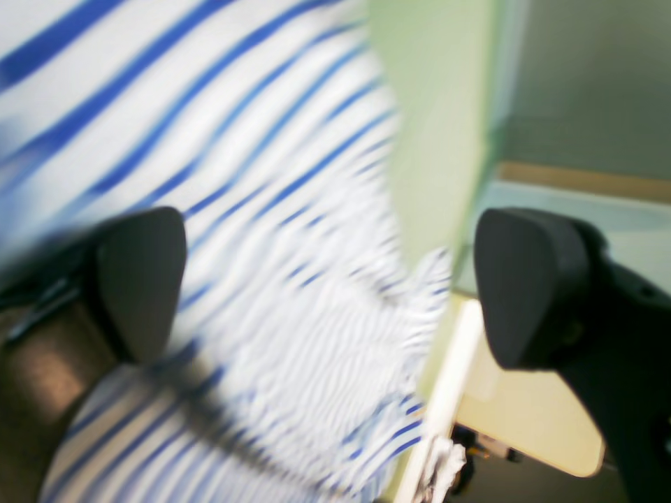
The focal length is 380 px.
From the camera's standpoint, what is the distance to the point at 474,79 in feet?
1.507

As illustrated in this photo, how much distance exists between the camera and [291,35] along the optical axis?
17.3 cm

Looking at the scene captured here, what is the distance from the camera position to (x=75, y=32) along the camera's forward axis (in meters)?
0.107

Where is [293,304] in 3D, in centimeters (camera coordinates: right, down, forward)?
(-2.6, 3.3, 23.6)

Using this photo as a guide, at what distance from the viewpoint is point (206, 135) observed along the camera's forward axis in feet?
0.492

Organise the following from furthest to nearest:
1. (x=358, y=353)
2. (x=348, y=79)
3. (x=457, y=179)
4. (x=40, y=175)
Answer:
(x=457, y=179)
(x=358, y=353)
(x=348, y=79)
(x=40, y=175)

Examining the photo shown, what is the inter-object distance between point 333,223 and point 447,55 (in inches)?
9.11

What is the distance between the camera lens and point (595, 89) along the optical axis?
57.5 cm

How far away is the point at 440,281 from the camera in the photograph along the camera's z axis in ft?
1.691

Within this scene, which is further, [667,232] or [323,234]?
[667,232]

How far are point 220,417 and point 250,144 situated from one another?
0.145 metres

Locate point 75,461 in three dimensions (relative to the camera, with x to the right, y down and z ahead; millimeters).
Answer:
(-100, 81, 143)

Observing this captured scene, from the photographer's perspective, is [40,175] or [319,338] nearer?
[40,175]

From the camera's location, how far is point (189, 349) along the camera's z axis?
176 mm

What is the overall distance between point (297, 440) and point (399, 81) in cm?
28.1

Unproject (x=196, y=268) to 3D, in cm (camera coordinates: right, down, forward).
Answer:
(-6.1, 0.8, 16.6)

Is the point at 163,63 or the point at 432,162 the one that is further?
the point at 432,162

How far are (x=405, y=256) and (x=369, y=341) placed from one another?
0.093 m

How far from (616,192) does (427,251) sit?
0.493 metres

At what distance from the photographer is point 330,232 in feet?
0.795

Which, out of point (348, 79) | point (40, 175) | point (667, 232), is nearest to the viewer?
point (40, 175)

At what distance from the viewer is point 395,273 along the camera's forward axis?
0.361 metres

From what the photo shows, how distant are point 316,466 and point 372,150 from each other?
26.1cm
